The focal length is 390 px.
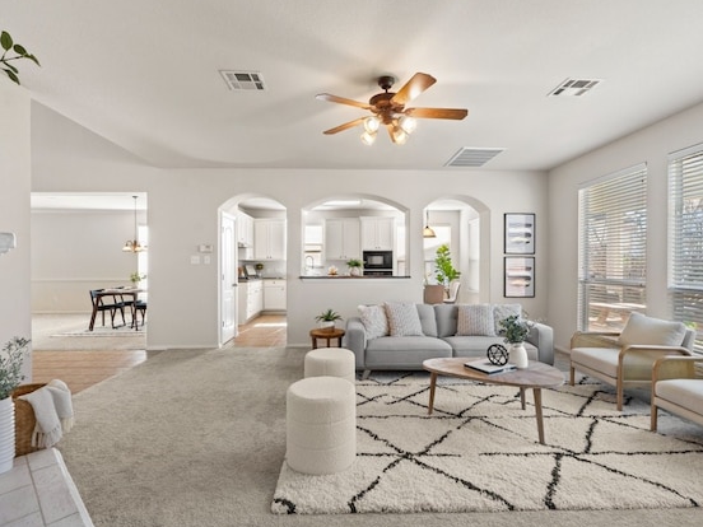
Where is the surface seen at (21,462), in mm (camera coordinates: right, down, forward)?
(-2094, 1265, 2496)

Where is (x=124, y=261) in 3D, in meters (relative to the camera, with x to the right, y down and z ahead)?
(-5.74, -0.05, 9.94)

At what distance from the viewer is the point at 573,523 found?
192 cm

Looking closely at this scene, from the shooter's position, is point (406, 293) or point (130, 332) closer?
point (406, 293)

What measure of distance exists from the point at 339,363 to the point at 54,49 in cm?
304

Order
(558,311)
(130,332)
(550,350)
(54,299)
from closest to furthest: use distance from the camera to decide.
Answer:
(550,350), (558,311), (130,332), (54,299)

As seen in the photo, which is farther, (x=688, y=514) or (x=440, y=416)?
(x=440, y=416)

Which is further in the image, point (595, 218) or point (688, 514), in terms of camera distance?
point (595, 218)

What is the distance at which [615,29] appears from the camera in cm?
239

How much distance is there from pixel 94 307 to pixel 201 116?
207 inches

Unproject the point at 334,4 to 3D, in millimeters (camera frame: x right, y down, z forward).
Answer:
(-93, -1430, 2159)

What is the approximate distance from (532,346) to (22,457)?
176 inches

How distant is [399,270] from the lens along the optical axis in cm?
966

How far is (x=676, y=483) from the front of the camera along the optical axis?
2.23m

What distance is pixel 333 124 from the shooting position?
4.00m

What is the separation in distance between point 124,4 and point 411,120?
191 centimetres

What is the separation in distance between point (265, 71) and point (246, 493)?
111 inches

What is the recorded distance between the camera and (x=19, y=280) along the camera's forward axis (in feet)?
10.4

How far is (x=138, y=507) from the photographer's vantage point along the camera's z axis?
2074 millimetres

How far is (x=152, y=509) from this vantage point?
2.05 metres

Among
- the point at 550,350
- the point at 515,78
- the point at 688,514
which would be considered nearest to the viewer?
the point at 688,514

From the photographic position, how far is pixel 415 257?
5.93m

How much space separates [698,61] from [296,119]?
10.5 feet
